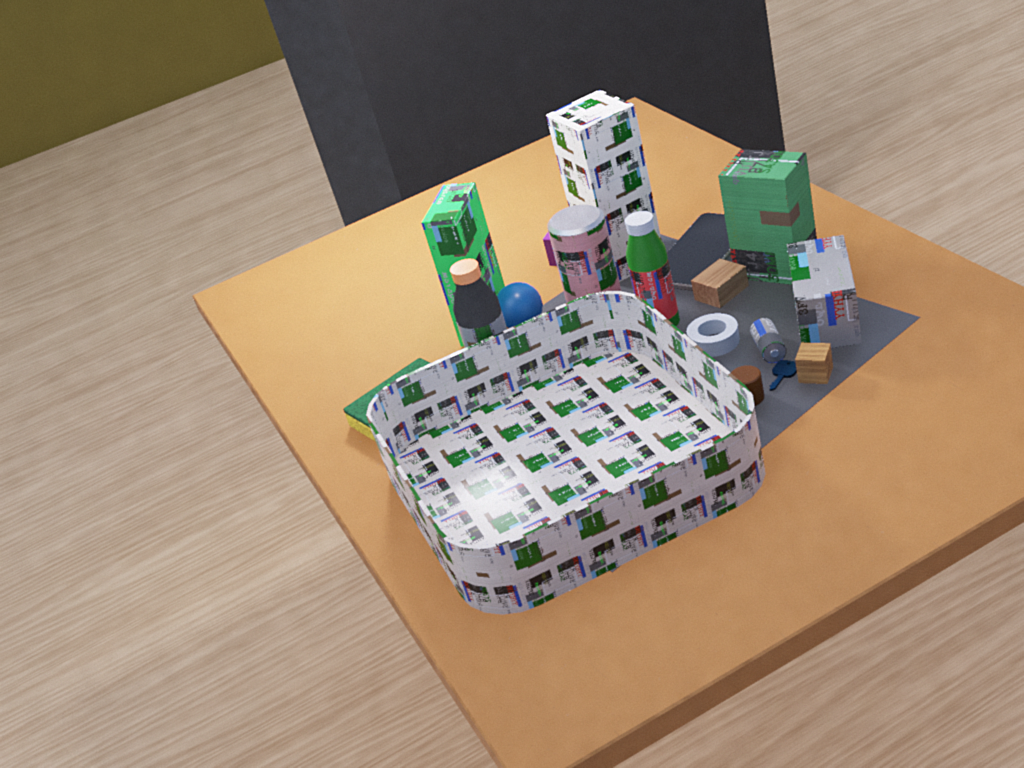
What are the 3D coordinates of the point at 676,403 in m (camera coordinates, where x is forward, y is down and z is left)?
(1.351, 0.020, -0.171)

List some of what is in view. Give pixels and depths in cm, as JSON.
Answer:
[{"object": "bottle", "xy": [650, 266], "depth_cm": 141.9}, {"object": "battery", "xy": [768, 340], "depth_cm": 136.3}]

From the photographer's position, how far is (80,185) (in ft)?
13.669

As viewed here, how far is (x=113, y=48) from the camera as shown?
4.449 m

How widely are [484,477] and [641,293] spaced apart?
285 millimetres

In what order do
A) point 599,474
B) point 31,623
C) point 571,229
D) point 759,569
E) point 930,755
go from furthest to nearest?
point 31,623
point 930,755
point 571,229
point 599,474
point 759,569

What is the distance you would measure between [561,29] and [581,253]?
1.051m

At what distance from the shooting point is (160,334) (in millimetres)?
3217

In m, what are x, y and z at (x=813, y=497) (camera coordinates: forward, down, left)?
(1.194, 0.104, -0.276)

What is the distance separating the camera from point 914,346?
133.9 centimetres

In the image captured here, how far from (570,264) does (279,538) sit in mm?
1169

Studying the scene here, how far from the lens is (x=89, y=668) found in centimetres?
227.8

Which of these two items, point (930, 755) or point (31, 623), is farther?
point (31, 623)

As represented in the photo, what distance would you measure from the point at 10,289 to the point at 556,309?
2.678m

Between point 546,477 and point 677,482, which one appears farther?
point 546,477

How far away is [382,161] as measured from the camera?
7.865 feet

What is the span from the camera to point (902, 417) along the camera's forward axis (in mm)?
1254

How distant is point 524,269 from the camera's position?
166.1cm
